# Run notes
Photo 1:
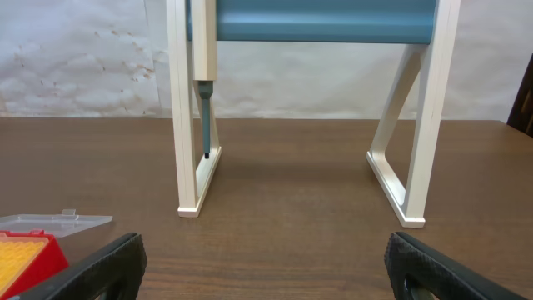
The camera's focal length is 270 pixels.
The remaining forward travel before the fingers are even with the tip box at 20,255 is 3.2 in.
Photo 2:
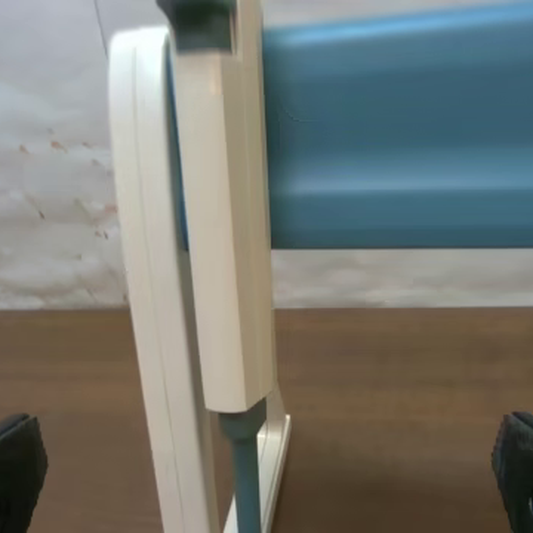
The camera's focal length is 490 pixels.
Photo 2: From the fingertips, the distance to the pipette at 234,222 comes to 2.2 in.
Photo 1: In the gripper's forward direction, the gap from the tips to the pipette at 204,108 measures 8.7 in.
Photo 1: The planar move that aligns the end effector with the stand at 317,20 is 1.9 in to the right and 2.4 in up.
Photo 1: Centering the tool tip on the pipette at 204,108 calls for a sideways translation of 2.9 in to the left.
